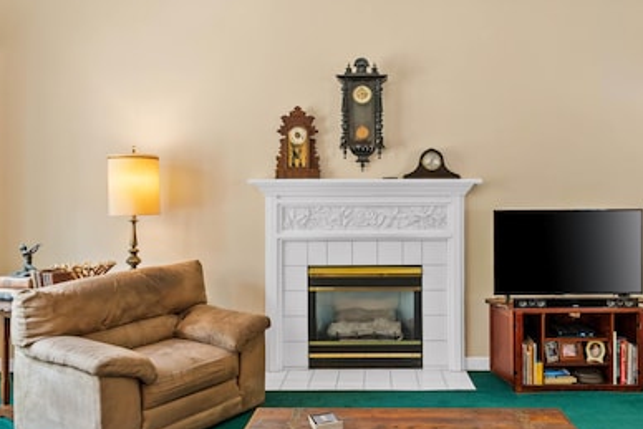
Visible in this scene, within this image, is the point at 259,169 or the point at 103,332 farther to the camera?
the point at 259,169

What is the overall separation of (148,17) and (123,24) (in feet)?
0.65

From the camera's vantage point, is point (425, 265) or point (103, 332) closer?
point (103, 332)

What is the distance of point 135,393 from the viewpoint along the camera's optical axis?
9.03 ft

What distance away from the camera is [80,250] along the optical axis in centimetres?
428

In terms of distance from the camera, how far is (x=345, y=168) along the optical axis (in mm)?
4141

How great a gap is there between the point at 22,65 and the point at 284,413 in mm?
3459

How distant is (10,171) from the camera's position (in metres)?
4.26

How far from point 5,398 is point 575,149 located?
4.17 meters

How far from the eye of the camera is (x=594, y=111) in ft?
13.2

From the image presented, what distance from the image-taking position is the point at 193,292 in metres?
3.73

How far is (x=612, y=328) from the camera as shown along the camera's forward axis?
3.63 metres

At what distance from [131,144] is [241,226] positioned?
1049 mm

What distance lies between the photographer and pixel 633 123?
4.00 m

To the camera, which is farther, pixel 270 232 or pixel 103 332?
pixel 270 232

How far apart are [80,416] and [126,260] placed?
1.58 metres

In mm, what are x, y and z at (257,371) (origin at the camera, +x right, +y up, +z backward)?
(-390, -973, -3425)

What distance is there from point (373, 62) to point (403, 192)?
1.03m

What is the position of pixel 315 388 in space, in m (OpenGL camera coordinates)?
(-0.03, -1.19, -3.77)

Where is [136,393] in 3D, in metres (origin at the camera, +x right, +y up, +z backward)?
(-0.91, -0.88, -2.76)

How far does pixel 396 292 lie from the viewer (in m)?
4.18
